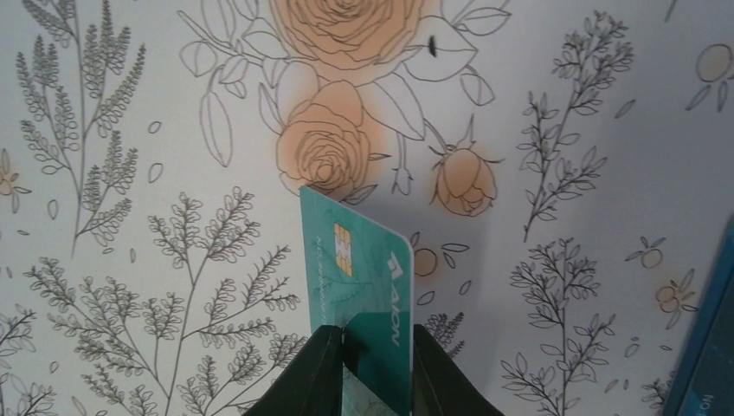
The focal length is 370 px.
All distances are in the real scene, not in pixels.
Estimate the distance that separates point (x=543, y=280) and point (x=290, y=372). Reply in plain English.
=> As the crow flies, point (x=543, y=280) to point (x=290, y=372) is 7.8 centimeters.
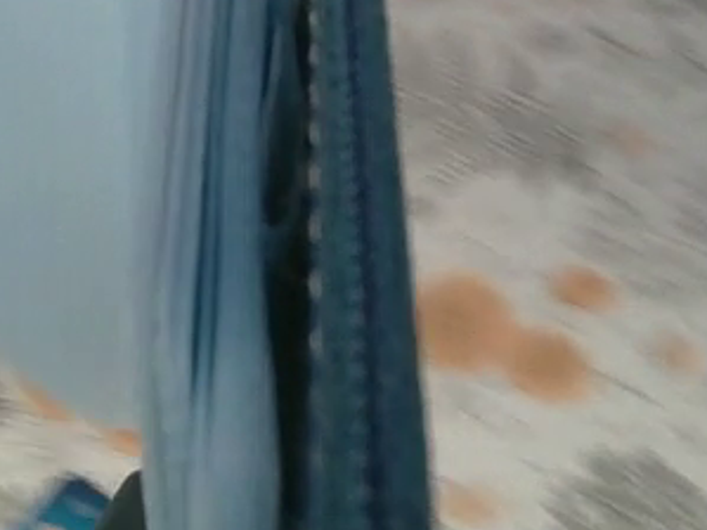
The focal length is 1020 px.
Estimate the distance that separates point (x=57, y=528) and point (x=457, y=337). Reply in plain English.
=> As the crow flies, point (x=57, y=528) to point (x=457, y=337) is 18.3 centimeters.
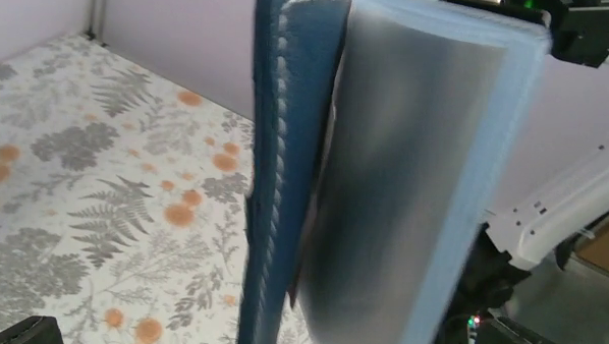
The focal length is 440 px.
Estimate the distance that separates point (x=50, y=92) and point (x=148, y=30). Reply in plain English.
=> As the crow flies, point (x=50, y=92) to point (x=148, y=30) is 26.1 centimeters.
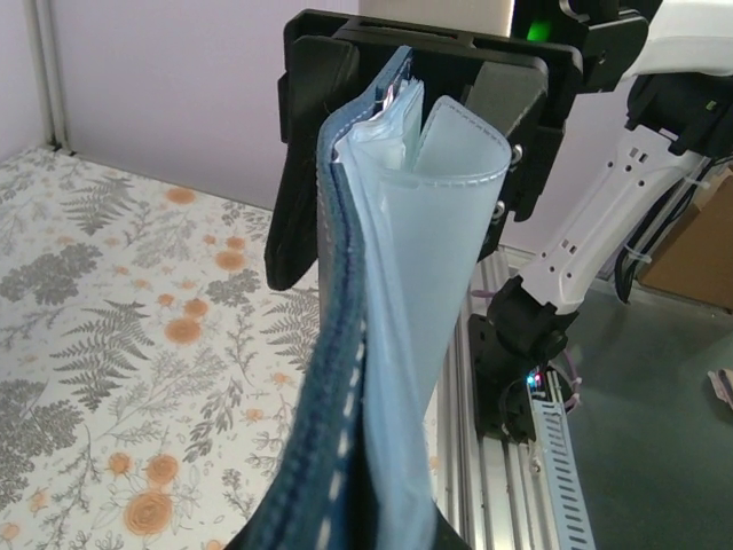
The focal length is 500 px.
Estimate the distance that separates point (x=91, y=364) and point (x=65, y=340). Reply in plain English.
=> As the crow flies, point (x=91, y=364) to point (x=65, y=340) is 4.6 centimeters.
